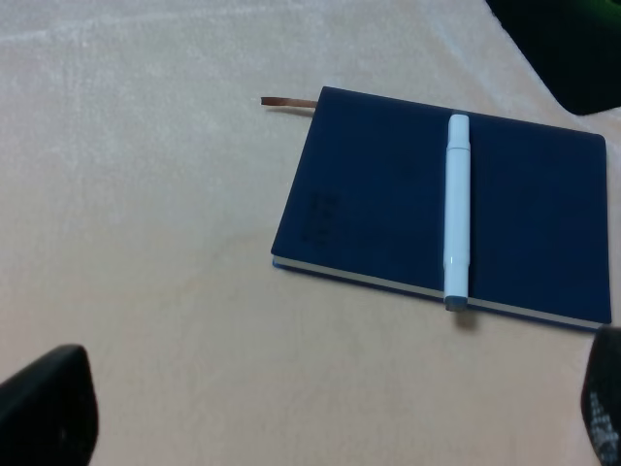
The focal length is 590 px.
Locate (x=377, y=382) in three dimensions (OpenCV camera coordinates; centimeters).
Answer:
(3.6, 8.4, 34.3)

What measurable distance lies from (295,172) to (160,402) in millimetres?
179

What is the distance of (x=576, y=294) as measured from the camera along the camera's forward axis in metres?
0.36

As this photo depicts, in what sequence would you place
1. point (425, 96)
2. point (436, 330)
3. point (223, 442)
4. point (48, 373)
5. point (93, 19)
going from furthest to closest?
point (93, 19), point (425, 96), point (436, 330), point (223, 442), point (48, 373)

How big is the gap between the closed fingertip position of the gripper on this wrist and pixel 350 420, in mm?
220

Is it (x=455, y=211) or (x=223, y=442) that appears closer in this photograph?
(x=223, y=442)

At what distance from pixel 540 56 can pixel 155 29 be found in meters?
0.32

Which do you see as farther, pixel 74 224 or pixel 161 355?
pixel 74 224

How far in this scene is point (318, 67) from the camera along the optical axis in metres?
0.48

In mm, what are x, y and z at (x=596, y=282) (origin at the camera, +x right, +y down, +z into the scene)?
(173, 28, 366)

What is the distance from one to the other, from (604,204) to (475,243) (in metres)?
0.10

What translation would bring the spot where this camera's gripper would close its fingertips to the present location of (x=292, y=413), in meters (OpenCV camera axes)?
(-0.017, 0.069, 0.209)

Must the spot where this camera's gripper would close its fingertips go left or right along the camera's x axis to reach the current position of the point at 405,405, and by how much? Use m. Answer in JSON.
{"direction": "right", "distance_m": 0.047}

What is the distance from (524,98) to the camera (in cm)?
46.1

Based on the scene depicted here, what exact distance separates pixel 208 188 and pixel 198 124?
0.06 metres

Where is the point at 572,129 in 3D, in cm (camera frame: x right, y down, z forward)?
(19.2, -8.0, 44.4)

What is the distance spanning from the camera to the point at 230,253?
385 millimetres

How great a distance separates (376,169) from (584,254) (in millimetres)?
143

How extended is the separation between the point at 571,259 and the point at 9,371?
345mm

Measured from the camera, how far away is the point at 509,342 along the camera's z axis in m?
0.36

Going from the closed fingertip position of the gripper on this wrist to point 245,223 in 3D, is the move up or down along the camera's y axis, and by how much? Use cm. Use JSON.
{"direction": "up", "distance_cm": 3.9}

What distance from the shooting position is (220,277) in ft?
1.24

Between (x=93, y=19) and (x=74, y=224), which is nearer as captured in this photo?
(x=74, y=224)

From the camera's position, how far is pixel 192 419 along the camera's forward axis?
1.083 ft

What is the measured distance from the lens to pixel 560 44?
1.614ft

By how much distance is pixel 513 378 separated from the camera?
34.5 cm

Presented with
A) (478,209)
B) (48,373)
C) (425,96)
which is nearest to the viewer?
(48,373)
